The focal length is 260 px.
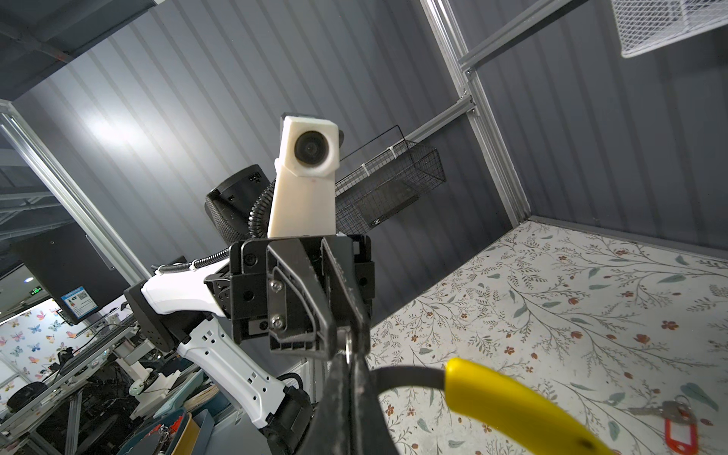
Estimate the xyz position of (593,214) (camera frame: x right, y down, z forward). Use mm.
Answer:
(587, -16, 615)

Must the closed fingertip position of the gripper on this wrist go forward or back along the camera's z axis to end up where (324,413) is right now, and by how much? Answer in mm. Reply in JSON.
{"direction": "back", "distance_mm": 27}

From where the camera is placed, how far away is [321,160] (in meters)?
0.166

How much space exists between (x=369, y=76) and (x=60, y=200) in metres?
0.831

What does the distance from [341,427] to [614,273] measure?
0.649 m

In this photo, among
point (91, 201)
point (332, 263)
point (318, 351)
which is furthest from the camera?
point (91, 201)

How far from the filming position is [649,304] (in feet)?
1.330

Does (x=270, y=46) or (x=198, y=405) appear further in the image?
(x=198, y=405)

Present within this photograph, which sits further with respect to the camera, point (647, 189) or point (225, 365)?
point (647, 189)

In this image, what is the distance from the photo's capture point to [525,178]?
0.749m

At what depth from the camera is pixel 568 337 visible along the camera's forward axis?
431 millimetres

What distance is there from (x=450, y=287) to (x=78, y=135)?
1.000 m

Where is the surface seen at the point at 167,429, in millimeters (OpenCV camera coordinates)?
(-503, 537, 702)

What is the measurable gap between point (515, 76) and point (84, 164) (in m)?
1.061

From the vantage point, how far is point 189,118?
0.644m

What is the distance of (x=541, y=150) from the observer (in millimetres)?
651

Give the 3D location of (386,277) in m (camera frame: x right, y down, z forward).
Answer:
(0.111, 0.162, 0.798)

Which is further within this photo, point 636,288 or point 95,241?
point 95,241

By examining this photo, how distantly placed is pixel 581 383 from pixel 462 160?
570 mm

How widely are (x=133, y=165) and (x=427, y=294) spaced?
2.746 ft

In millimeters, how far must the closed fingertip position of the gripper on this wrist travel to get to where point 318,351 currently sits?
23

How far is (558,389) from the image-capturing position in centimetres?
38.0

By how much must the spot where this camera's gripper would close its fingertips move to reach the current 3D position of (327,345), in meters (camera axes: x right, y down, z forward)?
(-0.008, -0.004, 0.008)

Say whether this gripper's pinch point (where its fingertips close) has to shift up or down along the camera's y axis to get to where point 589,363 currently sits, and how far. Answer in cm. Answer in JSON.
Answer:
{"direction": "down", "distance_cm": 14.9}

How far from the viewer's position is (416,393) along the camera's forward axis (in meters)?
0.497

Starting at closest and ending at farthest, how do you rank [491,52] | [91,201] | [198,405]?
1. [491,52]
2. [91,201]
3. [198,405]

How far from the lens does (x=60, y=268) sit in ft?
2.134
